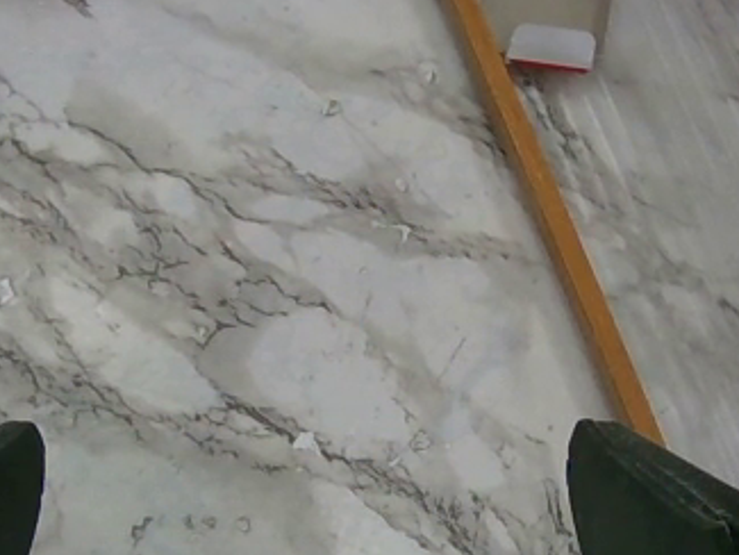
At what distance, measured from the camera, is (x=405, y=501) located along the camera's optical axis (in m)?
0.327

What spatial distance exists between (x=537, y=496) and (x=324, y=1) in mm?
217

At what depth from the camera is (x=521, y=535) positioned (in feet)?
1.087

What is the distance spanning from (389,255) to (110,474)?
133mm

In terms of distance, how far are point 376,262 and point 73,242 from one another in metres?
0.114

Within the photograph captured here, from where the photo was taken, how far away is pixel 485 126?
0.374 m

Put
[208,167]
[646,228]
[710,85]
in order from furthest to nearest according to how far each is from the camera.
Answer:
[710,85] → [646,228] → [208,167]

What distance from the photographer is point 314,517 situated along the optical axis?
12.61 inches

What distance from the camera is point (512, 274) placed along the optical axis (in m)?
0.359

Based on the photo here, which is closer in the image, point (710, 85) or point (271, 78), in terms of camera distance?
point (271, 78)

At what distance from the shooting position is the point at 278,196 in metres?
0.351

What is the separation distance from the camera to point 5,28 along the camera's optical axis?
0.349 metres

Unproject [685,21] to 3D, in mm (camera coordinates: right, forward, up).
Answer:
(140, 405, 113)

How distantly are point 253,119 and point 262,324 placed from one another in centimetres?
8.3

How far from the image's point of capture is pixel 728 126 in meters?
0.394

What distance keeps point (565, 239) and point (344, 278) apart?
8.4 cm

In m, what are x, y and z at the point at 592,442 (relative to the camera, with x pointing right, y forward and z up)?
(0.034, 0.136, -0.025)

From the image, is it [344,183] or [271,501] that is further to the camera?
[344,183]

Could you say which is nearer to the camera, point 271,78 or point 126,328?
point 126,328

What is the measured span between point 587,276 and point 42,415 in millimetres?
204

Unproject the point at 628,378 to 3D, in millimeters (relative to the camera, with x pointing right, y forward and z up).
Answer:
(94, 327, -37)

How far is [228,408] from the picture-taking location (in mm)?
325

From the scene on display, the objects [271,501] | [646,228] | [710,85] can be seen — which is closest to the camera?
[271,501]
